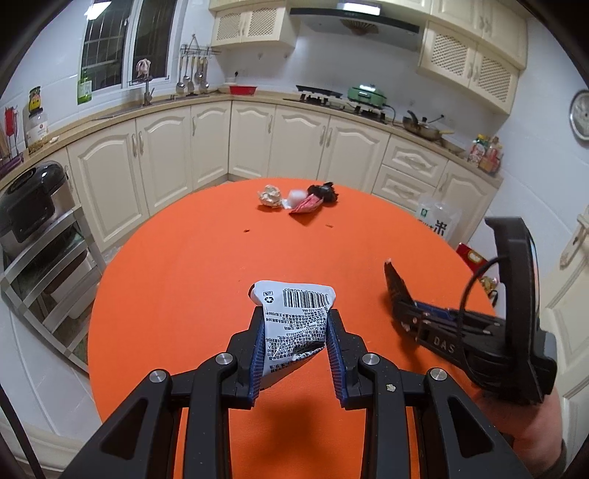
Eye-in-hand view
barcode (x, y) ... (x=306, y=299)
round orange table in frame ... Yes
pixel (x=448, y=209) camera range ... 1.30 m
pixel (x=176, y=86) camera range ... 1.43 m
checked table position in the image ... Not in view
